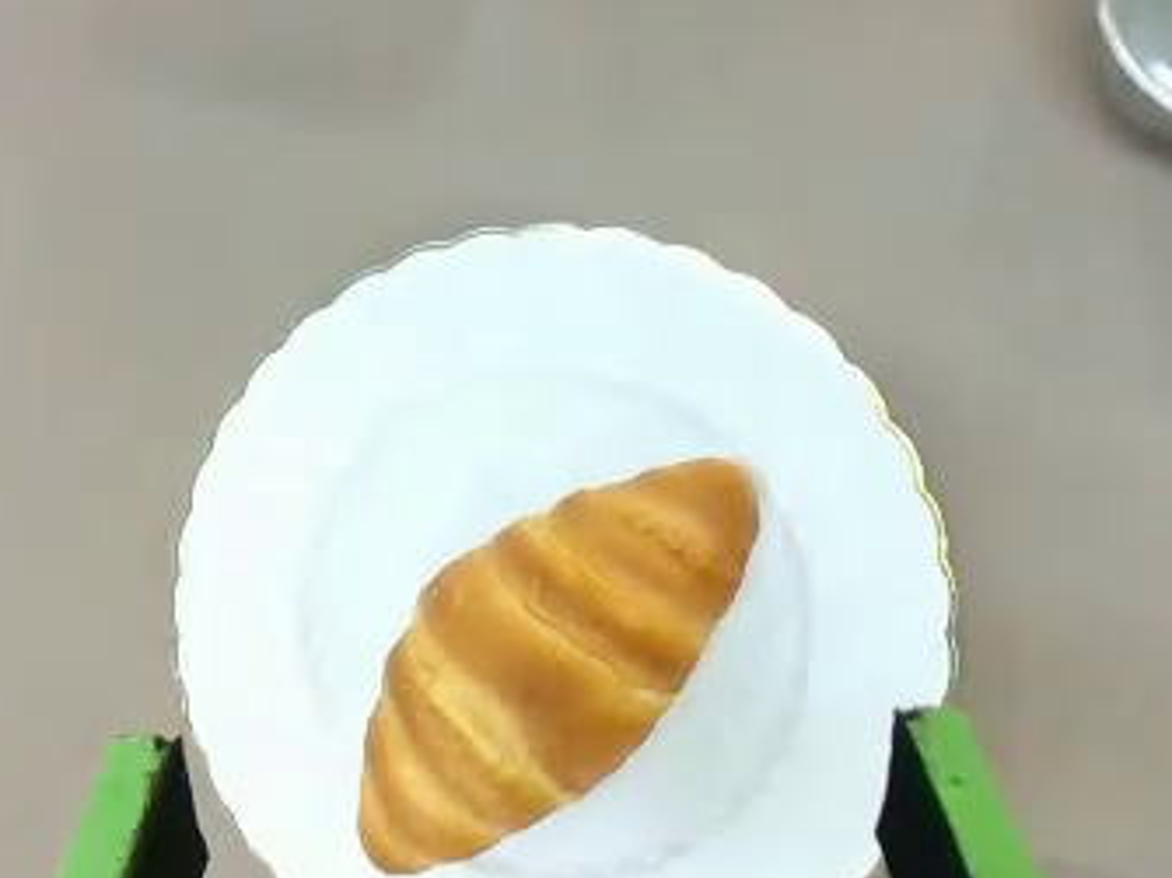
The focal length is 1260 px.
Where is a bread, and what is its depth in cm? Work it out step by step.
Position in the image: (554, 641)
Endpoints: (365, 773), (757, 528)
Span in the image = sqrt((757 - 365)^2 + (773 - 528)^2) = 462 px
Actual span: about 12.3 cm
Distance = focal length * actual span / span in the image = 1260 * 12.3 / 462 = 33.5 cm
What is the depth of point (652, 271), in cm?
33.3
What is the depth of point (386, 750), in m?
0.328
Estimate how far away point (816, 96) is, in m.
0.334
